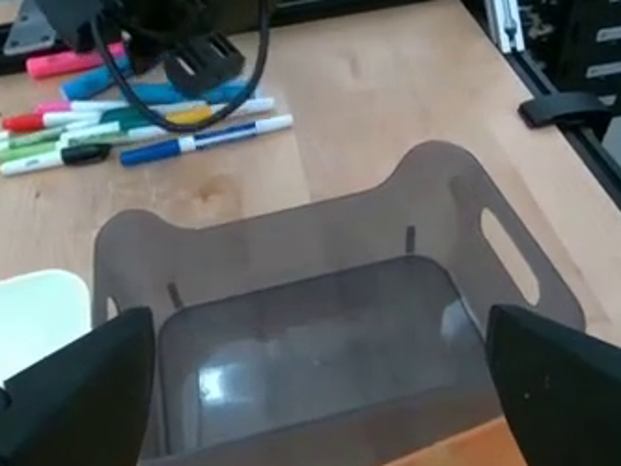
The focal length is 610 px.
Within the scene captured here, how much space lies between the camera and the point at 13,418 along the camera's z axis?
2.52 inches

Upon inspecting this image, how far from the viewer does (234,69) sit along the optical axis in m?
0.42

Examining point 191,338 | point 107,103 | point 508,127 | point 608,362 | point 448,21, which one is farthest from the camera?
point 448,21

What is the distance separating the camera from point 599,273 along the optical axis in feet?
1.17

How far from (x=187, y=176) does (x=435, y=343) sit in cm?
21.7

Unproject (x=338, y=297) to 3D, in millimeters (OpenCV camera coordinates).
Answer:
(15, 37, 355)

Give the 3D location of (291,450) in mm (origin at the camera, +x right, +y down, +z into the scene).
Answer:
(-8, 84, 235)

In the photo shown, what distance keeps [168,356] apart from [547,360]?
0.27 metres

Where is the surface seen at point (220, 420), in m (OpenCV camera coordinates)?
(-0.046, 0.096, 0.307)

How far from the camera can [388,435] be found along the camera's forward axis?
24.0 centimetres

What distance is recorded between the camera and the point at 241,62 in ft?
1.40

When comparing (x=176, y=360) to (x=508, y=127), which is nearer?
(x=176, y=360)

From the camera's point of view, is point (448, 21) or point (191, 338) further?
point (448, 21)

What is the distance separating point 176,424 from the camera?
30.7 cm

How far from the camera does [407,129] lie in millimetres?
456

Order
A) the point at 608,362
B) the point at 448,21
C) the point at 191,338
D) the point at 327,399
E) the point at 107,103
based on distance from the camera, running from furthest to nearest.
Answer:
the point at 448,21, the point at 107,103, the point at 191,338, the point at 327,399, the point at 608,362

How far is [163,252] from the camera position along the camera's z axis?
1.061 feet

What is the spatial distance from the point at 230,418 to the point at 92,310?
95mm

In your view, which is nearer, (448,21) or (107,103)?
(107,103)

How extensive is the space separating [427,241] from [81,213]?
9.50 inches

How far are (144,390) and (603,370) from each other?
0.07 m

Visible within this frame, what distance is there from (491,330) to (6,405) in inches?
3.14

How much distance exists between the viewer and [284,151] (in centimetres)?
45.0
